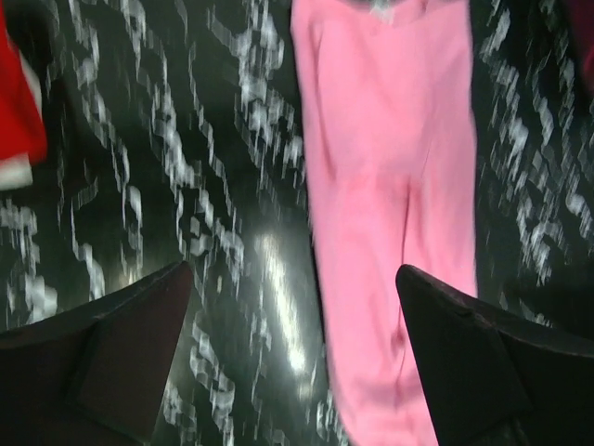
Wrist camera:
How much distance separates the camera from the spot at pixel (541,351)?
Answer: About 63 millimetres
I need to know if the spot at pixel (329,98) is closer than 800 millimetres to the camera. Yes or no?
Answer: Yes
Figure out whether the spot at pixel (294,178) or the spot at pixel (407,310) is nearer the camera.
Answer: The spot at pixel (407,310)
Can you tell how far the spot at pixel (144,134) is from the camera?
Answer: About 377 millimetres
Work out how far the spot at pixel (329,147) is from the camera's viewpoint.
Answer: About 425 millimetres
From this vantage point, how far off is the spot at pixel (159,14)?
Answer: About 379 millimetres
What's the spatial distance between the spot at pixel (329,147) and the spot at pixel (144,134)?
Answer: About 203 millimetres
